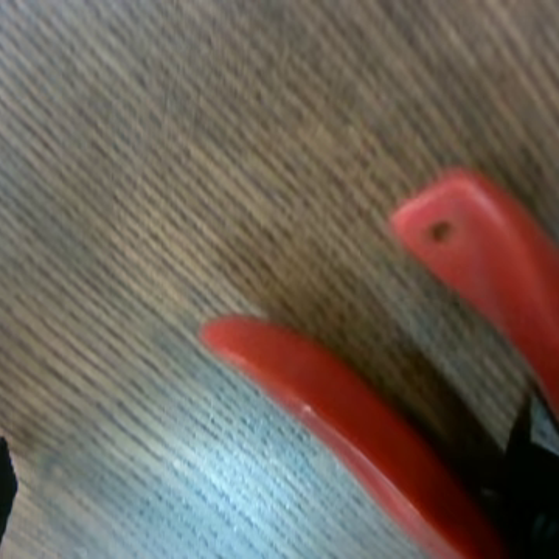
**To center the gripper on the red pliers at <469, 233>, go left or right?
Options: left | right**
right

